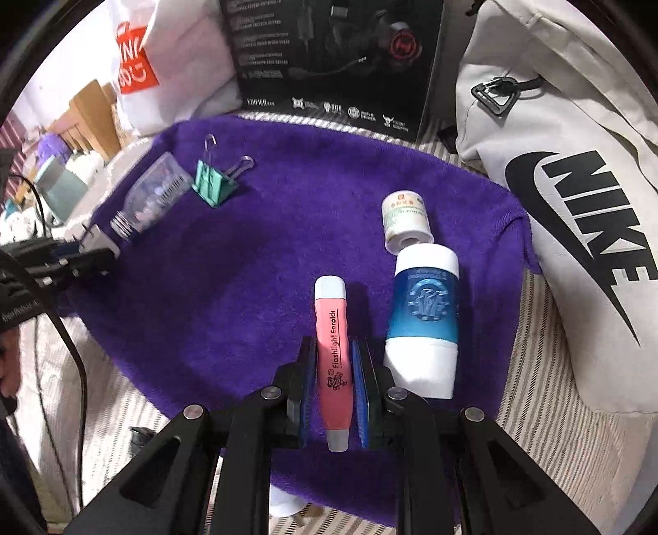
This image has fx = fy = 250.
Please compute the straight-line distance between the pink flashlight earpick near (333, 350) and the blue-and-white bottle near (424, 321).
Around 4.4 cm

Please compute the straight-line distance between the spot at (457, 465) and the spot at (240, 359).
Around 12.1 cm

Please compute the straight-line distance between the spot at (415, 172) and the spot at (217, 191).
Around 14.5 cm

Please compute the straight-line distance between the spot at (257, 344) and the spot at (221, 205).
Around 11.3 cm

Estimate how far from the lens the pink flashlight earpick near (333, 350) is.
Around 11.5 cm

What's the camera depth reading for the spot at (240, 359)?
Around 13.3 cm

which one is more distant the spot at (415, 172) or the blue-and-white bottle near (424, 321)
The spot at (415, 172)

